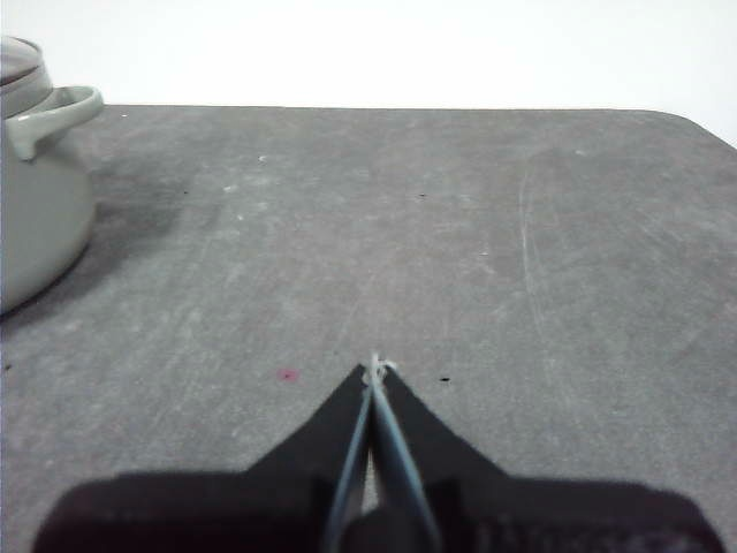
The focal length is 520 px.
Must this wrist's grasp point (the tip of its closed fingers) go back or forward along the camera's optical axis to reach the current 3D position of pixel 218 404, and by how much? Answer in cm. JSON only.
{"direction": "forward", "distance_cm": 14.5}

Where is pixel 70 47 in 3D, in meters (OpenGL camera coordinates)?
(-0.399, 0.296, -0.676)

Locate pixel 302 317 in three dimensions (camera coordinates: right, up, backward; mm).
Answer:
(-50, -28, -341)

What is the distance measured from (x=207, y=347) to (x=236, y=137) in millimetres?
372

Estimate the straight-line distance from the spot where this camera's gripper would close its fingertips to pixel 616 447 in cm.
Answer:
18.3

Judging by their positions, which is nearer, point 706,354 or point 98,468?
point 98,468

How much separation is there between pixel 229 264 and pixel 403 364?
6.47 inches

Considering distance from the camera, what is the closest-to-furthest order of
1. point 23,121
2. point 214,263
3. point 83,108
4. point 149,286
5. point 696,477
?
point 696,477
point 23,121
point 83,108
point 149,286
point 214,263

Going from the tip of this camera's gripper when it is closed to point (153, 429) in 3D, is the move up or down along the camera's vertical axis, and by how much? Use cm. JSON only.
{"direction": "down", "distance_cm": 5.3}

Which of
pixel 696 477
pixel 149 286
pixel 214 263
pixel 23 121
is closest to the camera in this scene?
pixel 696 477

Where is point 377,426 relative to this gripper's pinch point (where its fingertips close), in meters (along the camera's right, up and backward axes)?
(0.000, -0.007, 0.020)

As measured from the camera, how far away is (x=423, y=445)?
8.8 centimetres

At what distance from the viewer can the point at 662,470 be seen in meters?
0.25

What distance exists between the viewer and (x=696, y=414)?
277 mm

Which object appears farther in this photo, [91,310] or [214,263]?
[214,263]

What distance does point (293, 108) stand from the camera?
2.345 ft

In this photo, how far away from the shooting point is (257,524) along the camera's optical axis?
0.05 m

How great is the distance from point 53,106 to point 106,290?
12.3 centimetres

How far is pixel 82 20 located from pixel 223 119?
214 mm

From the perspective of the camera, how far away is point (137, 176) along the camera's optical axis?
518mm

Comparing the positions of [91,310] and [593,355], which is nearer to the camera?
[593,355]

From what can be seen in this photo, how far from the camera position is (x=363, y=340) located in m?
0.32

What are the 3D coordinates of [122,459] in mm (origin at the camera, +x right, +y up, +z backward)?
(-122, -88, -250)

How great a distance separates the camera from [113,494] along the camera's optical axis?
5.4 centimetres

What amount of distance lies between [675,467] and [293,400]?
0.633ft

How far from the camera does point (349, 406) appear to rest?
0.10 meters

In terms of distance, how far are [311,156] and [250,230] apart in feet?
0.56
